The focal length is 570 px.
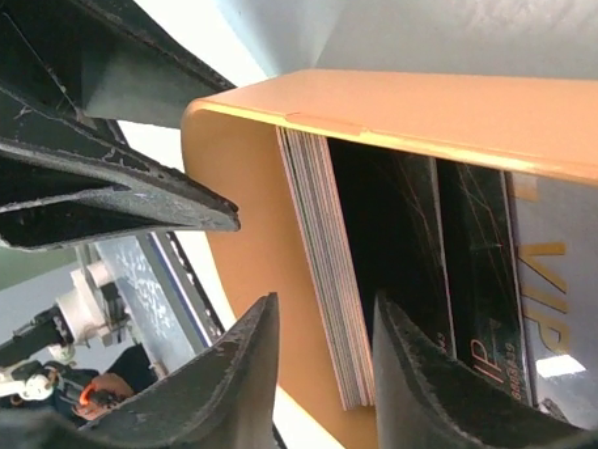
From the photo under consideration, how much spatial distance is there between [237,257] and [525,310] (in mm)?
109

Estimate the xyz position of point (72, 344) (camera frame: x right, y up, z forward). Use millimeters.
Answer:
(-466, -250, 1183)

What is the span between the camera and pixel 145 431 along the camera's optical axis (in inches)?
2.65

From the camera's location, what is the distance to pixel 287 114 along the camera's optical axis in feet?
0.40

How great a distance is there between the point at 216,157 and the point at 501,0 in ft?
0.33

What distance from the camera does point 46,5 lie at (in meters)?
0.18

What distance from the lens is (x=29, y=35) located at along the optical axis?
0.19 m

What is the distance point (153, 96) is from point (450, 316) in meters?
0.13

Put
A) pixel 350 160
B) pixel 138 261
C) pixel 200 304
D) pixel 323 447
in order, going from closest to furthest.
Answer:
pixel 350 160 → pixel 323 447 → pixel 200 304 → pixel 138 261

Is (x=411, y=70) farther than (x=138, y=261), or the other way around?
(x=138, y=261)

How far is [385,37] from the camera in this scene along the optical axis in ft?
0.48

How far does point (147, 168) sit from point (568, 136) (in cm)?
12.1

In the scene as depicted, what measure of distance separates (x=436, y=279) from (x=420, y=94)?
4.7 cm

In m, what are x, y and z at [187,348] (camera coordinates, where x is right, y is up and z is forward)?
(-0.110, -0.125, 0.567)

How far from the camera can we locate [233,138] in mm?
179

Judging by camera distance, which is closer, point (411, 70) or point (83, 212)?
point (411, 70)

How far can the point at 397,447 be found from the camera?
9.0 centimetres

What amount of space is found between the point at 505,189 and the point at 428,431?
0.06 metres

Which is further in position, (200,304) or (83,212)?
(200,304)

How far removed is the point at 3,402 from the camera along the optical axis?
1.07 m

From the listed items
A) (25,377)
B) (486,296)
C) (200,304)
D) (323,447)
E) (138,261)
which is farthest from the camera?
(25,377)

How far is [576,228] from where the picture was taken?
3.79 inches

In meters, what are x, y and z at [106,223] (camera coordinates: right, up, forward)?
(-0.064, 0.000, 0.193)
